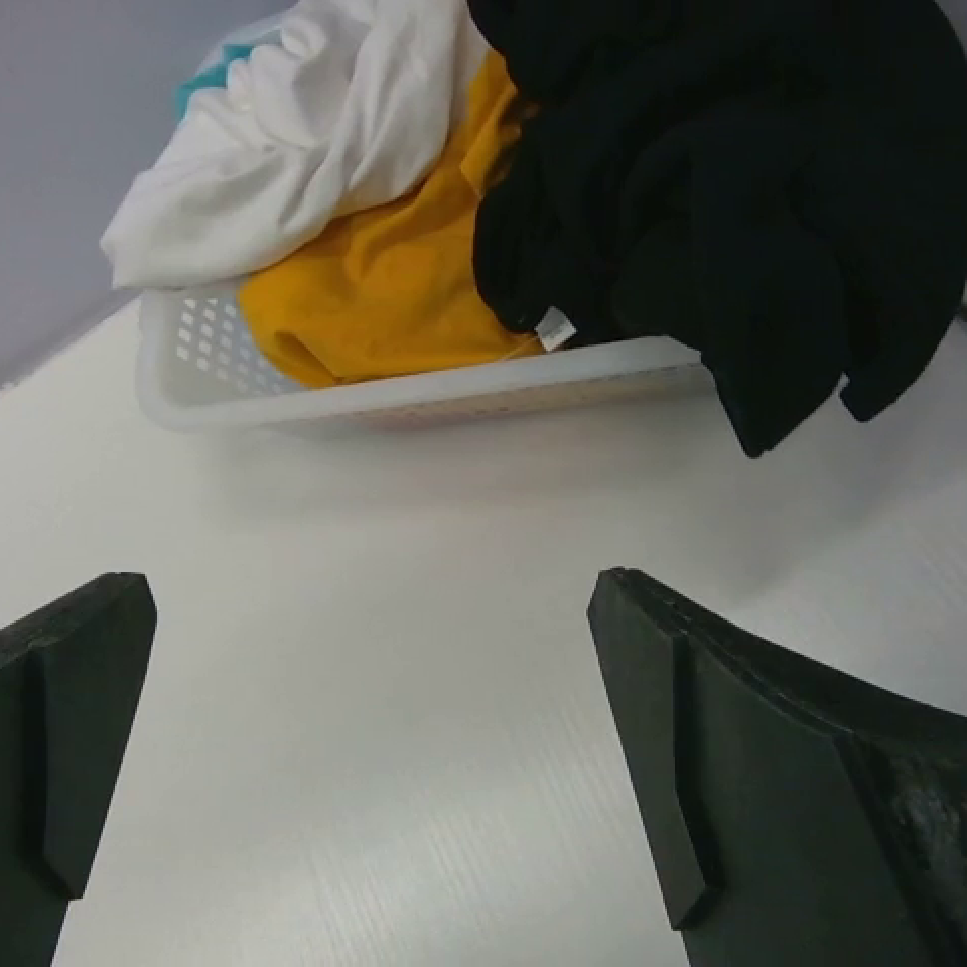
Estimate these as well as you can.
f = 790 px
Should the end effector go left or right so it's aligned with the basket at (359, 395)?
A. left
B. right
A
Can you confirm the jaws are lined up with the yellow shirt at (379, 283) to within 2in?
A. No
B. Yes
A
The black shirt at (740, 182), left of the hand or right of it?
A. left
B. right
B
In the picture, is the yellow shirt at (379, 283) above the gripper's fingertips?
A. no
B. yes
B
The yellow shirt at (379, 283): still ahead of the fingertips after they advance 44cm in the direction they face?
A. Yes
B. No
B
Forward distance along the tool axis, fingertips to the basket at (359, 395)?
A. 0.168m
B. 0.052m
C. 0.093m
A
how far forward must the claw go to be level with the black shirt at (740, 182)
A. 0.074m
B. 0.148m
B
